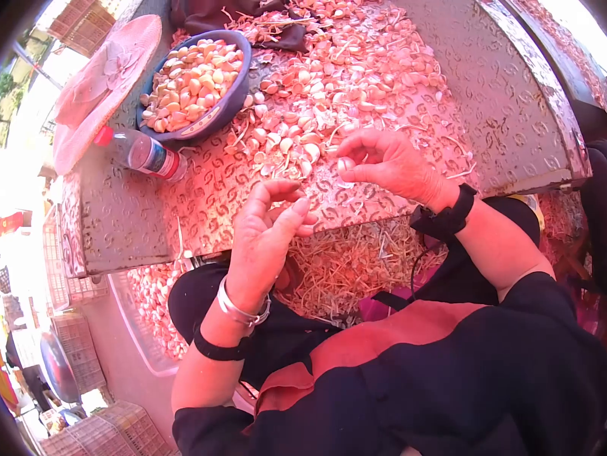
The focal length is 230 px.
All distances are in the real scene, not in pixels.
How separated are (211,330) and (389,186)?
0.798ft

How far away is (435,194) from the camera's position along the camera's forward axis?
237 millimetres

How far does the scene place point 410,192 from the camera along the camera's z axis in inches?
9.50

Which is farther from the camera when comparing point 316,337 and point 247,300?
point 316,337

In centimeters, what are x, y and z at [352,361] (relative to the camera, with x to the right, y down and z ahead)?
(6.1, 17.1, 26.1)

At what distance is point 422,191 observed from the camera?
239 mm

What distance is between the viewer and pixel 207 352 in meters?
0.209

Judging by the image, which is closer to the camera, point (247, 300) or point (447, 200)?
point (247, 300)

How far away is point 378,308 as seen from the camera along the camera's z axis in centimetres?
59.7

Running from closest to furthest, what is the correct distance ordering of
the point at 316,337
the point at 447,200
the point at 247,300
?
the point at 247,300, the point at 447,200, the point at 316,337

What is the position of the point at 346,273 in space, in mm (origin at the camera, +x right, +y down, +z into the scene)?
(128, 136, 687)

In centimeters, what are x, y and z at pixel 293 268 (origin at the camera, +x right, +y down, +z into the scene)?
(-3.4, 13.0, 74.8)

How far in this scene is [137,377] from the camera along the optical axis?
3.412ft

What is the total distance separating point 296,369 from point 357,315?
1.475ft

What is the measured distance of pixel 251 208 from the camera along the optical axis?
22.0 centimetres

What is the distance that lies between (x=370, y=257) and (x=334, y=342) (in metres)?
0.411

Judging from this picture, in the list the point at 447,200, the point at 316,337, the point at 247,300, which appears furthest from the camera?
the point at 316,337

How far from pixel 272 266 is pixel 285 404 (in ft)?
0.623

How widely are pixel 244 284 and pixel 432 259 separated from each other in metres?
0.659

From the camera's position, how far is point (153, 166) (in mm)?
347

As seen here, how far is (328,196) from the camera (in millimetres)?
392

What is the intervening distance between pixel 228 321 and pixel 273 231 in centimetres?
9.9
